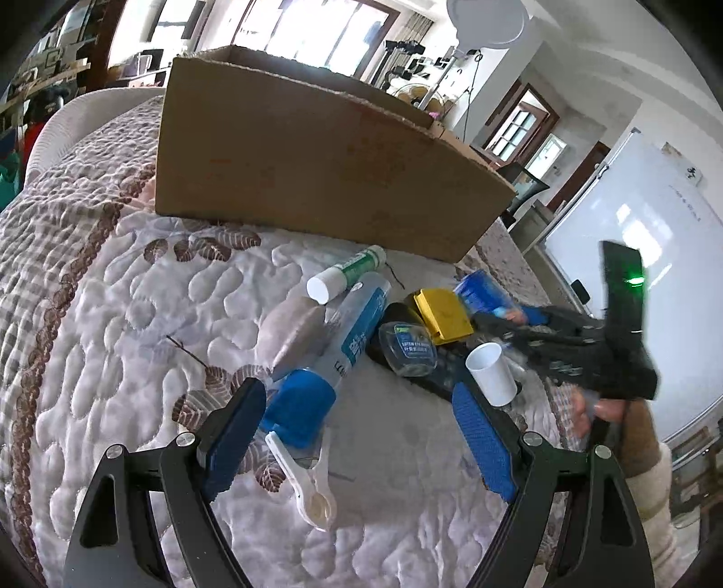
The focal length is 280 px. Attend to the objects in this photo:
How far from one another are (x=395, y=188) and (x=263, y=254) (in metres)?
0.12

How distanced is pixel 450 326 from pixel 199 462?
0.602 feet

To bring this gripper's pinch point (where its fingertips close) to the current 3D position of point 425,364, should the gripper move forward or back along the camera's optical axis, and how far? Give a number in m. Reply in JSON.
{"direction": "forward", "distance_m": 0.038}

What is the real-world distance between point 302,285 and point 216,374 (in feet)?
0.29

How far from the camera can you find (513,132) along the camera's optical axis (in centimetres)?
308.3

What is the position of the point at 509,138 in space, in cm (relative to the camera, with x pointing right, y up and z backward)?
(229.5, 257.5, -314.2)

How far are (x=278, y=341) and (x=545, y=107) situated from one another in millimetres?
4435

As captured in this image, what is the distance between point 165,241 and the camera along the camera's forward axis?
0.520 ft

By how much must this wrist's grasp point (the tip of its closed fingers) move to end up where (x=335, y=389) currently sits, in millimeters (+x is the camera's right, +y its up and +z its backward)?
(-11, -5, -2)

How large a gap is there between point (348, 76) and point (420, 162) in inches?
8.67

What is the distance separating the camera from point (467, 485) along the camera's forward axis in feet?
0.48

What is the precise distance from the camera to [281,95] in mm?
128

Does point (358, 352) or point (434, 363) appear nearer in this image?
point (358, 352)

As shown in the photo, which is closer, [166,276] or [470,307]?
[166,276]

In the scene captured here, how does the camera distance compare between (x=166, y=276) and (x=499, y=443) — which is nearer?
(x=499, y=443)

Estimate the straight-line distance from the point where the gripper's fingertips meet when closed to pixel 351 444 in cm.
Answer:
4.0

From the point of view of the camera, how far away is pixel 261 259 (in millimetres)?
191

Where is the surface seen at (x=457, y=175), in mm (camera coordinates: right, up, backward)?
(87, 116, -211)

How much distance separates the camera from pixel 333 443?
0.14 meters

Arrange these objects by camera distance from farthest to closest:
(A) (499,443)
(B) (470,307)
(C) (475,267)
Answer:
(C) (475,267) → (B) (470,307) → (A) (499,443)

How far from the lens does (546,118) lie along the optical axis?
2.53m

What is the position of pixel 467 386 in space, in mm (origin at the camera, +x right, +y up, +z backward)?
(44, -31, -103)

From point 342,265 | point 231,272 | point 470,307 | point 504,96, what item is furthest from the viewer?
point 504,96

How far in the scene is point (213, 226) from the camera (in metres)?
0.19

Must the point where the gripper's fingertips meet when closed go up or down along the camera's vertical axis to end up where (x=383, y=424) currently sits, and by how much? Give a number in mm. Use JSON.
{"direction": "down", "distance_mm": 34}

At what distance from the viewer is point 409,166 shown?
196 mm

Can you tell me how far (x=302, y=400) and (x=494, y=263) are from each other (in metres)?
0.38
